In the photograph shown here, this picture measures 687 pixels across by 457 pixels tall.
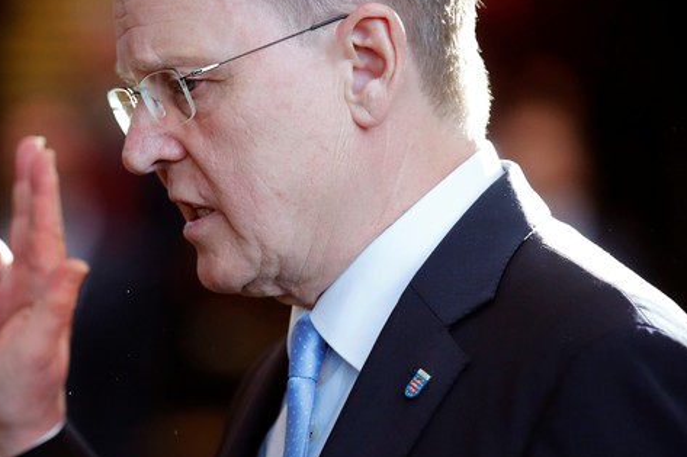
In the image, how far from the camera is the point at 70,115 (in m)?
8.57

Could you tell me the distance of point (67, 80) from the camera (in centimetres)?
944

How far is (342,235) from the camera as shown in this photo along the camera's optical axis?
11.1 feet

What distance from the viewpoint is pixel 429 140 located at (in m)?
3.38

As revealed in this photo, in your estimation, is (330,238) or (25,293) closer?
(330,238)

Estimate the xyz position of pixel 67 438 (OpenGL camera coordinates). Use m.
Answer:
(-0.36, -0.27, -4.04)

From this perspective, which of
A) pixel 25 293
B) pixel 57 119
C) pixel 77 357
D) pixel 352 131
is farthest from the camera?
pixel 57 119

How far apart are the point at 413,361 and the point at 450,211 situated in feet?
0.92

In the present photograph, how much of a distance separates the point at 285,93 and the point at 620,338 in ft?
2.08

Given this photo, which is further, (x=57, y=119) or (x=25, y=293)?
(x=57, y=119)

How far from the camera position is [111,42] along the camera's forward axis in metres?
8.98

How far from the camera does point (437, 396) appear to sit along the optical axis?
3.05m

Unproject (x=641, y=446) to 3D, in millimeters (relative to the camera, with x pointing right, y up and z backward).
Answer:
(262, -192, -2738)

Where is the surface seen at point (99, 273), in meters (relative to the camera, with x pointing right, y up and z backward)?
(-0.53, -0.10, -6.78)

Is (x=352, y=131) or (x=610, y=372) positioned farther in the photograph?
(x=352, y=131)

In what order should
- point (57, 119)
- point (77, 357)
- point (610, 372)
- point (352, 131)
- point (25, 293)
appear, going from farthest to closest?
point (57, 119)
point (77, 357)
point (25, 293)
point (352, 131)
point (610, 372)

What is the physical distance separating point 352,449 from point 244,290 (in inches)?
17.9

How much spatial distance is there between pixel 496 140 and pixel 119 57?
214 cm

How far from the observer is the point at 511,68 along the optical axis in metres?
5.48

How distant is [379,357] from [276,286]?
12.6 inches

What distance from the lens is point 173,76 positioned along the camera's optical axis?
3.39m

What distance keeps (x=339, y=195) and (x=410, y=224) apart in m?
0.08

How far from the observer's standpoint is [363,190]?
3350 millimetres
